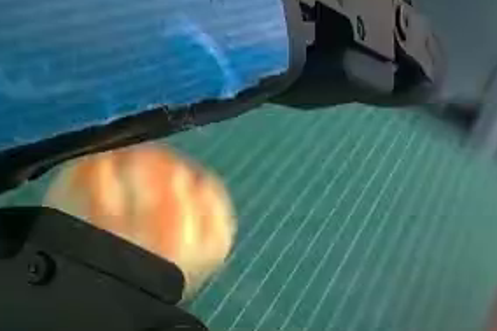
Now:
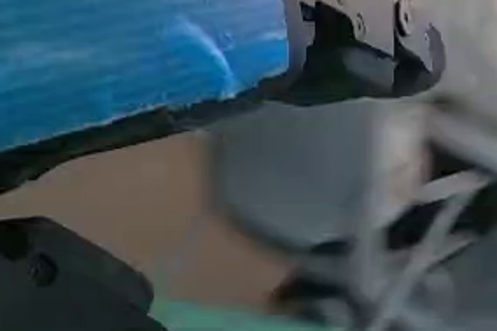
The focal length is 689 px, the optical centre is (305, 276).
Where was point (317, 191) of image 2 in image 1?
[480, 38]
